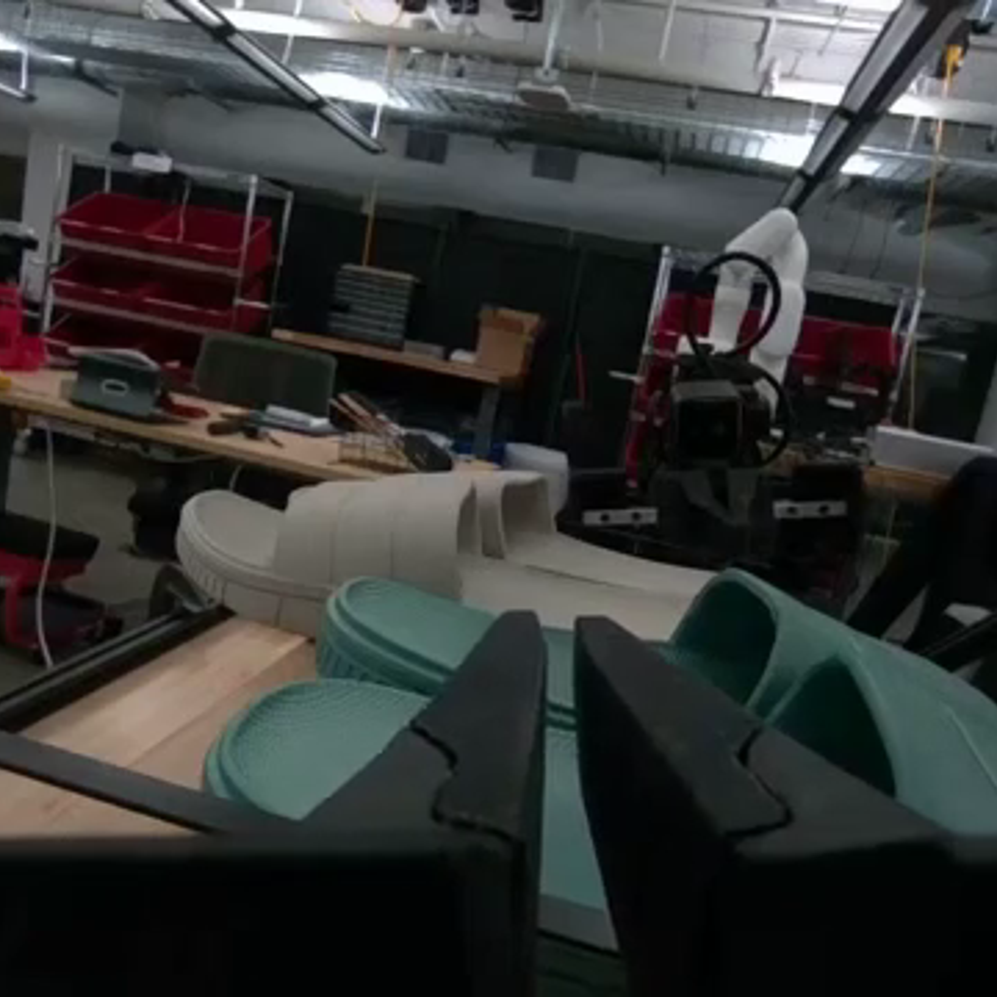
Q1. The teal slides at pixel (311, 743): does the gripper go up or down in its camera picture to point straight at it?
A1. Down

Q2. If you want to line up with the teal slides at pixel (311, 743), is it a left or a right move?
A2. Left

Q3. What distance along the pointing axis separates the jaws from the teal slides at pixel (311, 743), in mm?
A3. 82 mm

